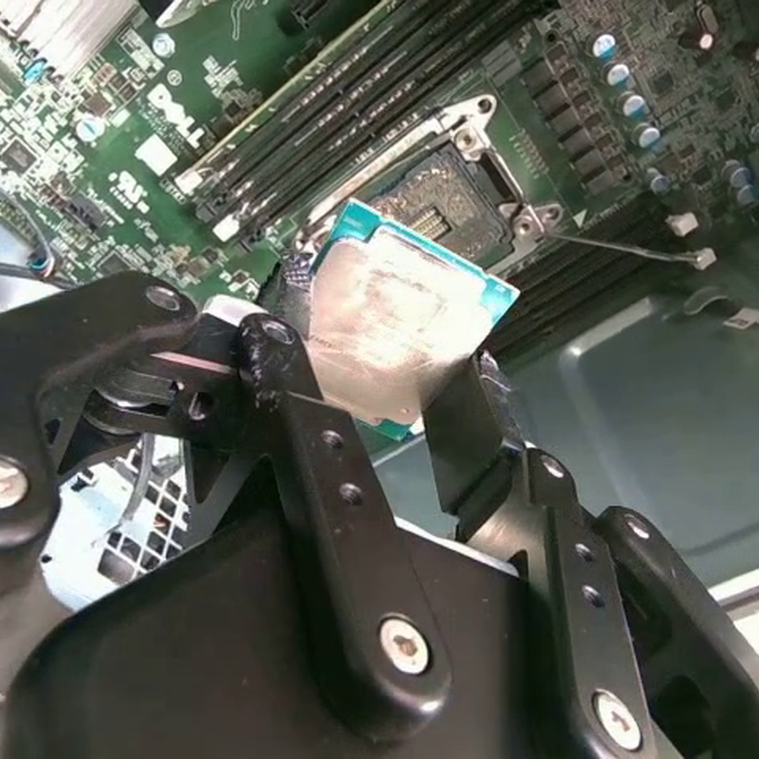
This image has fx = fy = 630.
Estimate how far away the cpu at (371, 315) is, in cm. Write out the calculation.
Actual size ≈ 3.8 cm
Opposite edges: (312, 282), (455, 363)
Size in pixels = √((455 − 312)² + (363 − 282)²) = 164 px
Distance = focal length × actual size ÷ size in pixels = 630 × 3.8 ÷ 164 = 14.6 cm
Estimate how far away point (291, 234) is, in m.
0.276
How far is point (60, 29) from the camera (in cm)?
22.3
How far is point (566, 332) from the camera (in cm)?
30.3
